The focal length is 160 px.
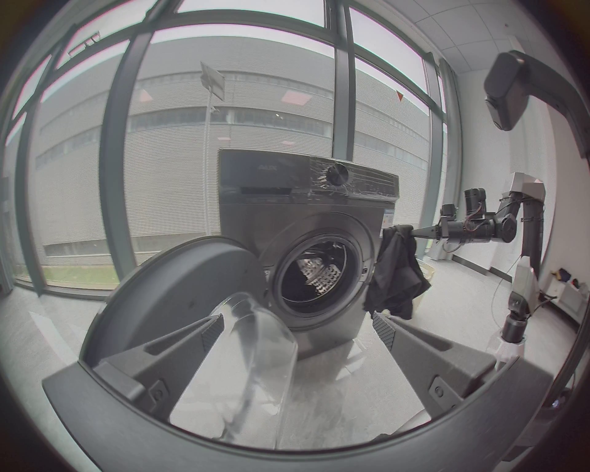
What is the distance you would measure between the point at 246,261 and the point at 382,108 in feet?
5.256

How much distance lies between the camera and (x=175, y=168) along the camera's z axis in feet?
2.467

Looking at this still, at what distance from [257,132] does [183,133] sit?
1.461ft

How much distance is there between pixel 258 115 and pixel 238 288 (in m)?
1.021

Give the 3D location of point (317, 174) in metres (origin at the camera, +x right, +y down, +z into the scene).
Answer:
(0.057, -0.155, 0.386)

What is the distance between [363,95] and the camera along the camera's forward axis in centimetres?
94.2

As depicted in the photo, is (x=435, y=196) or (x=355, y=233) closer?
(x=355, y=233)

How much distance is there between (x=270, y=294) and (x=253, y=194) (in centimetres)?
29.2

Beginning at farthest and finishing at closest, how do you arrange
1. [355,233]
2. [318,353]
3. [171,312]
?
[318,353] > [355,233] > [171,312]

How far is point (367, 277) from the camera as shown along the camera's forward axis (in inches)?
23.63

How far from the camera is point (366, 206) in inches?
18.88

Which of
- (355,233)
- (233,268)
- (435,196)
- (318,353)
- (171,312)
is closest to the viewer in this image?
(171,312)

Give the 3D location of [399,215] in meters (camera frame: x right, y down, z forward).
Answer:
(1.112, -0.221, 1.513)

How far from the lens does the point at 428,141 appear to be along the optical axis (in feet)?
4.531

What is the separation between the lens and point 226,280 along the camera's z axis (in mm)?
201

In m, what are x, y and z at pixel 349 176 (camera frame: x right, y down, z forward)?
(0.155, -0.169, 0.423)

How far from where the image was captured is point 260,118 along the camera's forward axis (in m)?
0.836

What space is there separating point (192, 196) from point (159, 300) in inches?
36.78

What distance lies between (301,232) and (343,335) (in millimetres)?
594

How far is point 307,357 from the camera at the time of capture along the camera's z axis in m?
0.641

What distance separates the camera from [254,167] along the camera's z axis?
331 mm

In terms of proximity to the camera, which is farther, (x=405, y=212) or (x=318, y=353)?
(x=405, y=212)

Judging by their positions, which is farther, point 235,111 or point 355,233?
point 235,111
